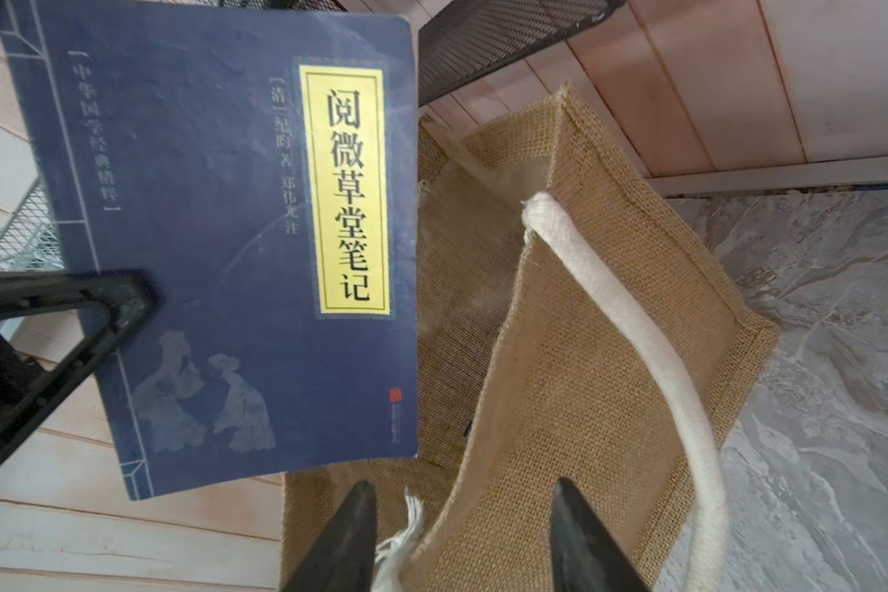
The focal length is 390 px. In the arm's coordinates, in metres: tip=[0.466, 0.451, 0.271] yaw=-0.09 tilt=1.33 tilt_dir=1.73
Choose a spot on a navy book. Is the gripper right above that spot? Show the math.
Navy book: at (219, 225)
Going straight down, the gripper lands at: (697, 577)
Error right in the picture: about -0.049 m
Error up in the picture: about 0.079 m
Picture right, in the arm's axes = (cos(yaw), sin(yaw)) = (cos(-0.09), sin(-0.09)) = (0.996, -0.090)
Picture up, in the arm's axes = (-sin(yaw), cos(yaw)) = (0.090, 0.996)
Move = error right * picture right + error up * picture up = -0.049 * (0.996, -0.090) + 0.079 * (0.090, 0.996) = (-0.042, 0.083) m
Goal = tip + move = (0.466, 0.451) + (-0.042, 0.083) = (0.424, 0.534) m
Distance to move = sqrt((-0.042)^2 + 0.083^2) = 0.093 m
Lined up (within 0.02 m)? 0.093 >= 0.02, so no
